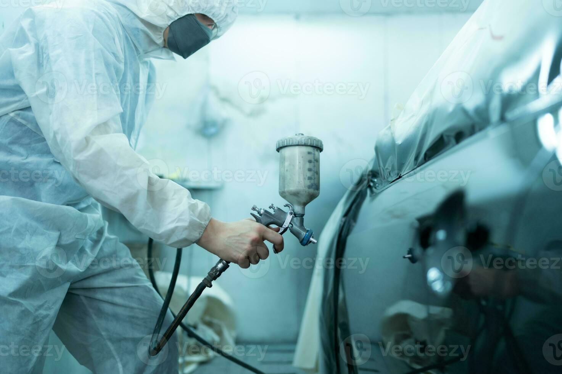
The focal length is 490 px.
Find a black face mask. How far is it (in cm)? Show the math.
Pixel: (187, 36)
Opposite edges: (168, 45), (206, 27)
Size in the image = sqrt((206 - 168)^2 + (45 - 27)^2) = 42 px
True size: about 10.0 cm
Distance from the camera = focal length * true size / size in the image = 490 * 10.0 / 42 = 116.7 cm
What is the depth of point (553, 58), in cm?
64.7
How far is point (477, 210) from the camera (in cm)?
68.8
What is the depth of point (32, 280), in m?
0.93
